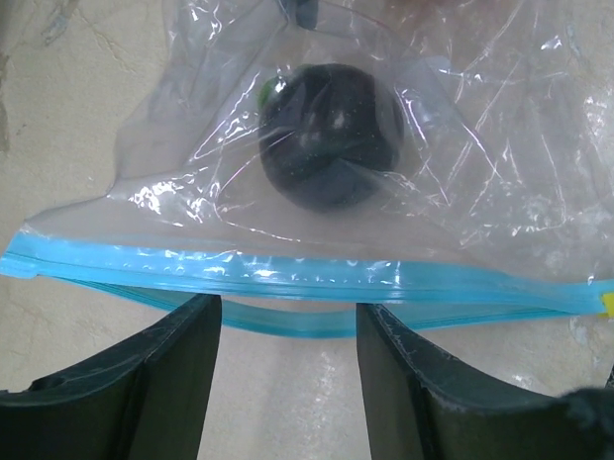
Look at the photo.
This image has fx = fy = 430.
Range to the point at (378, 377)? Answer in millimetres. 106
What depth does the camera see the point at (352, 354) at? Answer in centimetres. 22.0
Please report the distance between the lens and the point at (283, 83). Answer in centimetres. 19.9
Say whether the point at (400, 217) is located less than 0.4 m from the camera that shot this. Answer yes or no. yes
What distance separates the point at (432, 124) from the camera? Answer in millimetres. 214
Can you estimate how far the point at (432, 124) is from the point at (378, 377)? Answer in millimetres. 147
